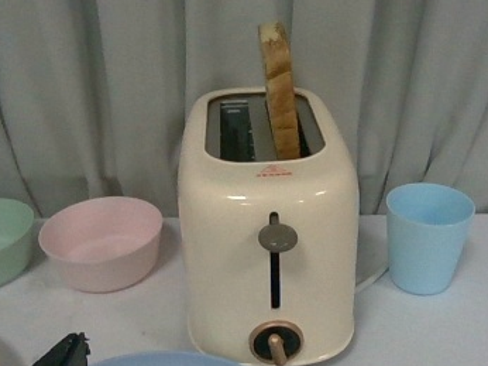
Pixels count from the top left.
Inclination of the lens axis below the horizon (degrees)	28 degrees
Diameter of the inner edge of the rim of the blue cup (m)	0.067 meters
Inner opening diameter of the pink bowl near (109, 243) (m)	0.109 meters
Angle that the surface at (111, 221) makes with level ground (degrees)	68 degrees
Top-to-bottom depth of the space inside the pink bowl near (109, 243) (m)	0.043 meters
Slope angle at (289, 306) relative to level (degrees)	86 degrees
